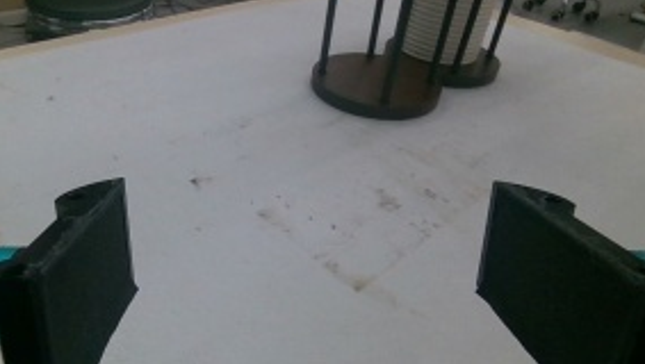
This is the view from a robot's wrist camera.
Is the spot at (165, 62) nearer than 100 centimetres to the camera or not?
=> Yes.
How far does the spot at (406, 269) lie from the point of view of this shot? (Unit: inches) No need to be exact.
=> Roughly 10 inches.
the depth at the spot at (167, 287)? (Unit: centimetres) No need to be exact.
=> Roughly 23 centimetres.
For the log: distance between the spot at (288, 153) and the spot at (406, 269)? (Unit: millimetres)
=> Roughly 119 millimetres.
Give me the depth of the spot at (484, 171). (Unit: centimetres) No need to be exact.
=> Roughly 35 centimetres.
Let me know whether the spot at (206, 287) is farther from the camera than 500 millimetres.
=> No.
